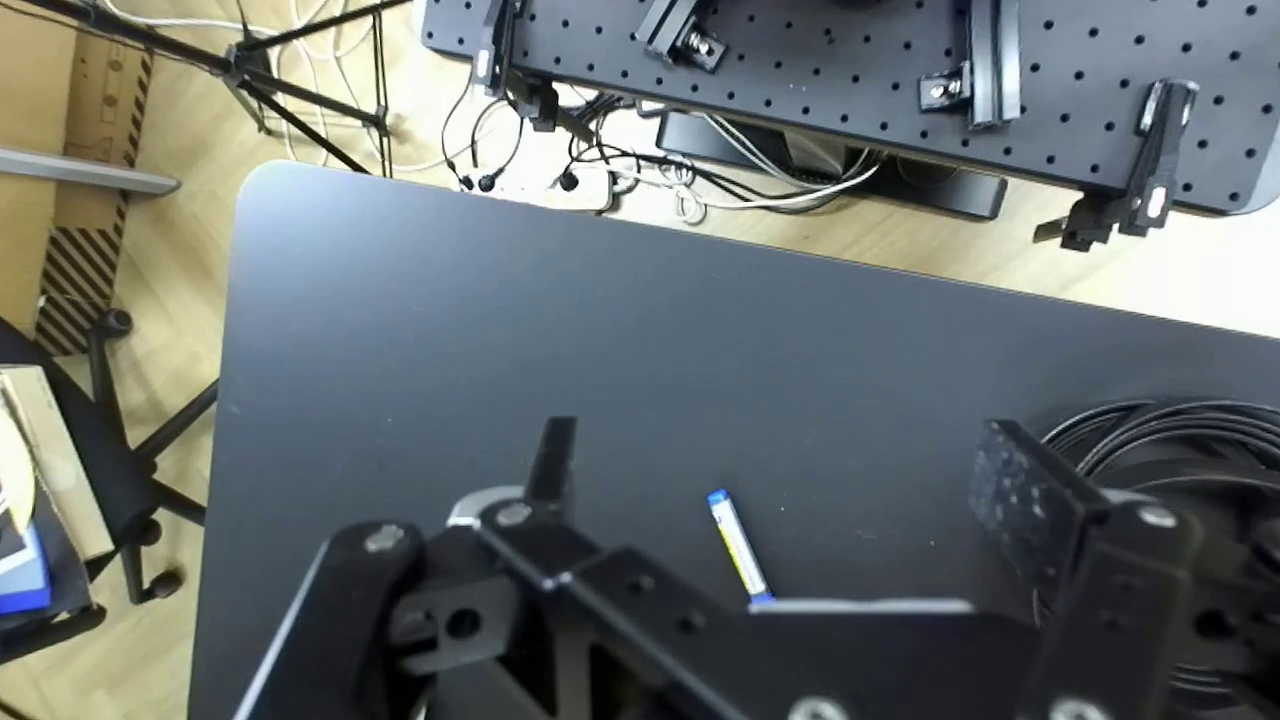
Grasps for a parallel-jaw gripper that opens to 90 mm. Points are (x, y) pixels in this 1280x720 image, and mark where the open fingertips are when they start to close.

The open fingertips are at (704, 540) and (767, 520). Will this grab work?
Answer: Yes

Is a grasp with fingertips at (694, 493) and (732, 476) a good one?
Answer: No

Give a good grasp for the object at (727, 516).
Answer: [[720, 547], [759, 532]]

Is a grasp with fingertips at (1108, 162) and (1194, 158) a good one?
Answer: Yes

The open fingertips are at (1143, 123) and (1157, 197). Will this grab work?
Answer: No

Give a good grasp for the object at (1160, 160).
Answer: [[1119, 154], [1186, 163]]

